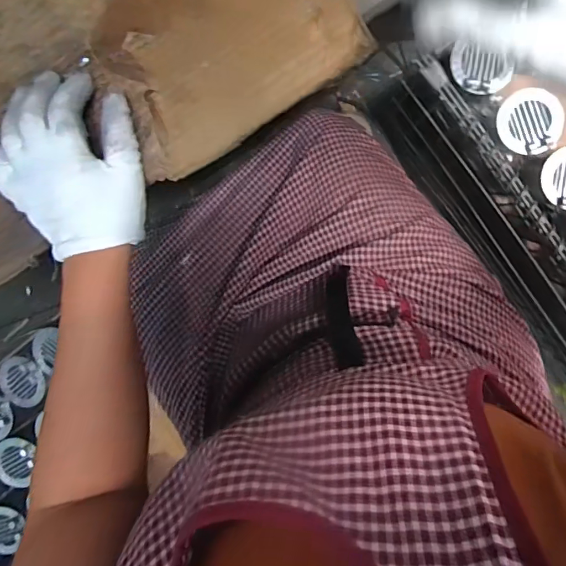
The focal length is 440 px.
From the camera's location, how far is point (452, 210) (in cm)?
94.9

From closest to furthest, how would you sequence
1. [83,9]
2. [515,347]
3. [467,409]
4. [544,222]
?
[467,409], [83,9], [515,347], [544,222]

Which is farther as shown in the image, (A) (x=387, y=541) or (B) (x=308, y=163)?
(B) (x=308, y=163)

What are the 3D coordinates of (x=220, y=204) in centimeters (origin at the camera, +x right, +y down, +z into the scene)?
(-8.0, -10.8, 60.2)

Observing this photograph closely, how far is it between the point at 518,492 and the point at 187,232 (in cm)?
51.2

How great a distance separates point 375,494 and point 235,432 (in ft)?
0.301

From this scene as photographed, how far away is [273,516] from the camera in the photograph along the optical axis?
0.218m

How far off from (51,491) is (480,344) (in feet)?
1.225

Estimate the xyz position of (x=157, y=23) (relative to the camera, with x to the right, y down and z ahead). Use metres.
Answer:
(-0.098, -0.210, 0.354)

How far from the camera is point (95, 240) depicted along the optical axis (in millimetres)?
381

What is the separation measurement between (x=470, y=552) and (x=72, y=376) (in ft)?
1.020

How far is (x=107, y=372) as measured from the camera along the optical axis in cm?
38.6

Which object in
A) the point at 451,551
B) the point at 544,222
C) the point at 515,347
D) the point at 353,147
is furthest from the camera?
the point at 544,222

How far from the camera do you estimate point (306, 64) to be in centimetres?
33.5

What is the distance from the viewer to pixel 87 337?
0.381m

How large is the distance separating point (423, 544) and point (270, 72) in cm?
32.4

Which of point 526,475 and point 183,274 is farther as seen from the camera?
point 183,274

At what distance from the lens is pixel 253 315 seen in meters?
0.543

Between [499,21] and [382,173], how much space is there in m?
0.331

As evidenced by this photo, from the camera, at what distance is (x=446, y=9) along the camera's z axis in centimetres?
19.3

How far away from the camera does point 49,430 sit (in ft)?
1.263

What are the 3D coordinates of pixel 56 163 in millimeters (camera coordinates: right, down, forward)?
(-170, -94, 362)
